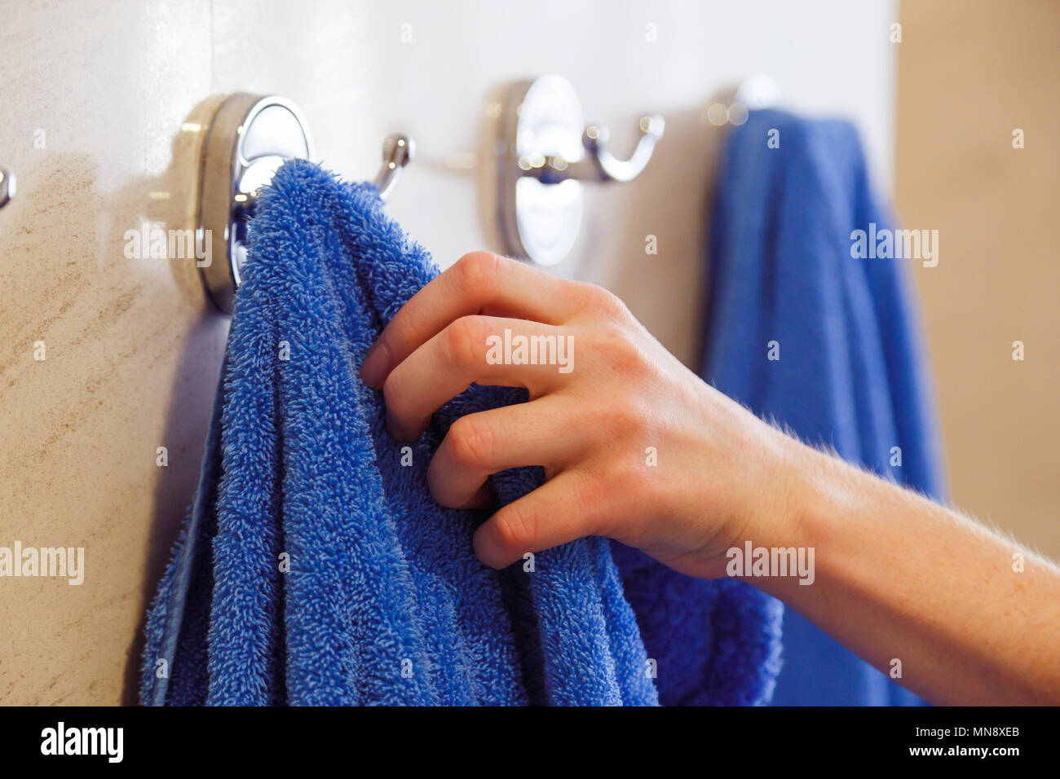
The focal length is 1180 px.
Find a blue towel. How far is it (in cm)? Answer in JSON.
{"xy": [369, 521], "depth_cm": 35.6}
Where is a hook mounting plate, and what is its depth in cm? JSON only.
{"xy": [240, 179], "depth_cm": 38.6}
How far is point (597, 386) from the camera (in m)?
0.390
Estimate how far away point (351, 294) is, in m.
0.380
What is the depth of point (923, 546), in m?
0.432
